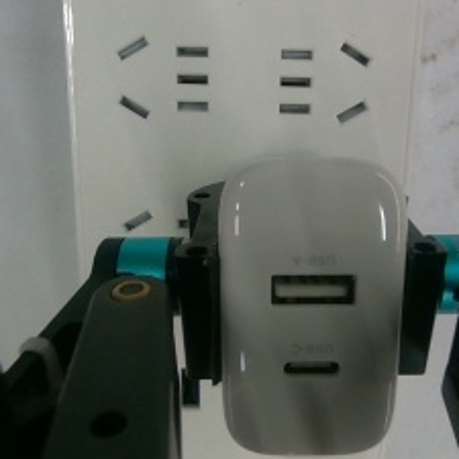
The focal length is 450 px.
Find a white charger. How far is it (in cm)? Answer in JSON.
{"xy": [309, 307], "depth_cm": 8.5}
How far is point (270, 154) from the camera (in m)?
0.11
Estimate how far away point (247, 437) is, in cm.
9.3
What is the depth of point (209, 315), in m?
0.08
